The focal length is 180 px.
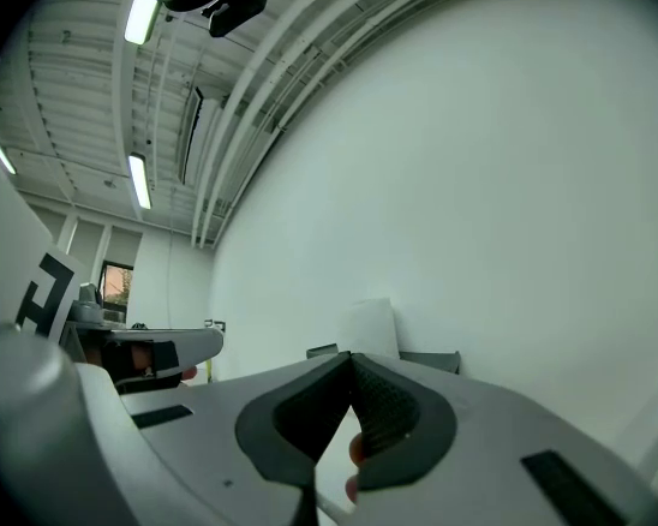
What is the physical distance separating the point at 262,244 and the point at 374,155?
2.762 feet

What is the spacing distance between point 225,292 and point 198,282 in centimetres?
248.9

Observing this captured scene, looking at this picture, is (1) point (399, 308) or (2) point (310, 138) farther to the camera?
(2) point (310, 138)

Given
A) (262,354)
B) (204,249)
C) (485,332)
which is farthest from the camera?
(204,249)

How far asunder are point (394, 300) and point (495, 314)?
0.620 feet

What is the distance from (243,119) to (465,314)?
1.843m

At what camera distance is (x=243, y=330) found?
1143mm

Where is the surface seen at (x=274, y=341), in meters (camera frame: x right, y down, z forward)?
(-0.241, 0.339, 0.748)

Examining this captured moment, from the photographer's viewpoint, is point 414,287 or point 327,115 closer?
point 414,287

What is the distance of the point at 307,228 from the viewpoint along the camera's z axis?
0.697 metres

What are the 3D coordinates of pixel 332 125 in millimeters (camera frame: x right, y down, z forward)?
(0, -678, 773)

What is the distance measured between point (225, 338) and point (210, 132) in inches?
77.57

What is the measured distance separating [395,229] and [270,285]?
0.679 metres

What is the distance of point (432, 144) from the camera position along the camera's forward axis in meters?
0.342

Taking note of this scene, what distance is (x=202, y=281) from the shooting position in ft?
12.079

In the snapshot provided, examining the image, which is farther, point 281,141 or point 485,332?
point 281,141

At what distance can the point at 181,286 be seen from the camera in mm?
3409

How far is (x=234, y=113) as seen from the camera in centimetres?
124.3

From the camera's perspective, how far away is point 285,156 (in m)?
1.207

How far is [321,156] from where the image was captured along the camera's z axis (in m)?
0.765

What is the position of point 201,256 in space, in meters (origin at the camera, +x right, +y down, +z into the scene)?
(-2.941, -0.146, 3.794)

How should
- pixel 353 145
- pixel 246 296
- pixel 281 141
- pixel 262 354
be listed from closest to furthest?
pixel 353 145
pixel 262 354
pixel 246 296
pixel 281 141

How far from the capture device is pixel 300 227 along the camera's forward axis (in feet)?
2.453
